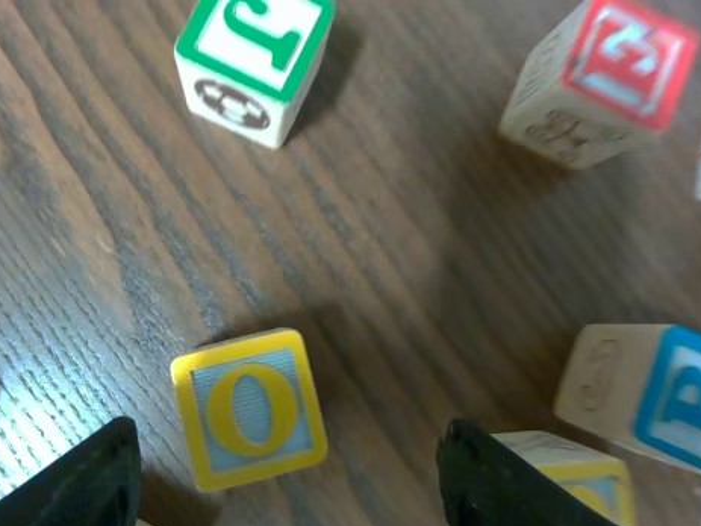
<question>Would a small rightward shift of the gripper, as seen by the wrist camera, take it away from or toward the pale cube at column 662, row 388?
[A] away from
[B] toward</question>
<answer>[B]</answer>
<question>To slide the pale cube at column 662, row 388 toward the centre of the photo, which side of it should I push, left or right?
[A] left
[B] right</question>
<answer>[B]</answer>
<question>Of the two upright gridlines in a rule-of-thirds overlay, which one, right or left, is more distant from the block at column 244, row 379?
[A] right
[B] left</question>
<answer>[A]</answer>
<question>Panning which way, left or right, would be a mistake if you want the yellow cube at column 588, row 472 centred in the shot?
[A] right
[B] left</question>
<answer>[B]</answer>
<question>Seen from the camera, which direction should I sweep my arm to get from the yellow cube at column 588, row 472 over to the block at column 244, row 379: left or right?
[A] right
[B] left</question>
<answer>[B]</answer>
